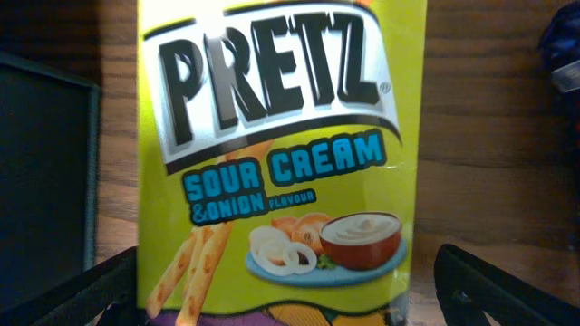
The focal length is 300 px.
**Aligning with the lime-green Pretz packet @ (282,154). Lateral correction? Vertical correction?**
Left 0.1cm; up 4.2cm.

